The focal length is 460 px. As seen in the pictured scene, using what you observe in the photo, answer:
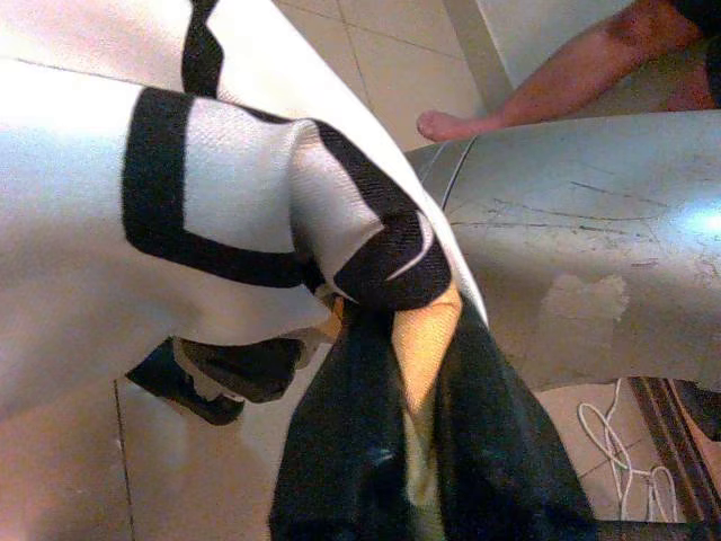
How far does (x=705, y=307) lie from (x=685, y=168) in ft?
0.120

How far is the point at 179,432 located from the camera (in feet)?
1.946

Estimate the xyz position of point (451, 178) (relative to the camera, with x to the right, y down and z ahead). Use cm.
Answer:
(3.0, -3.1, 15.6)

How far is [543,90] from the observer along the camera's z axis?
917mm

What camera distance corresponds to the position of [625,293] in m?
0.120

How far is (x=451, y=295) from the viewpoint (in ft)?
0.238

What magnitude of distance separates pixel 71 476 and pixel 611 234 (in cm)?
61.0

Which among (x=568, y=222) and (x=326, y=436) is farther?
(x=568, y=222)

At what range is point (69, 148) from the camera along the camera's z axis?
62 millimetres

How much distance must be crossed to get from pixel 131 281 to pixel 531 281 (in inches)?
4.00

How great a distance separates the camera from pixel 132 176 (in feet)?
0.206

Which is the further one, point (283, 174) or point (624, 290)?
point (624, 290)

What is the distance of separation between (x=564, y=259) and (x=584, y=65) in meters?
0.946

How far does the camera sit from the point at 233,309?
8.7cm

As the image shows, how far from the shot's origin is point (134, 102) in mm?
63

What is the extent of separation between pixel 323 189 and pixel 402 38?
3.656 feet

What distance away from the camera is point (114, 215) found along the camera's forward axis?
6.5 centimetres

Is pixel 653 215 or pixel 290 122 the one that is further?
pixel 653 215

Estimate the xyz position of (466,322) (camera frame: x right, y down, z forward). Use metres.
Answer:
(0.016, 0.008, 0.073)

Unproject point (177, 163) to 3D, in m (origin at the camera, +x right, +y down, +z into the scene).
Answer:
(-0.026, -0.014, 0.063)

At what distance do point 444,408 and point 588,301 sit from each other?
7.8 centimetres
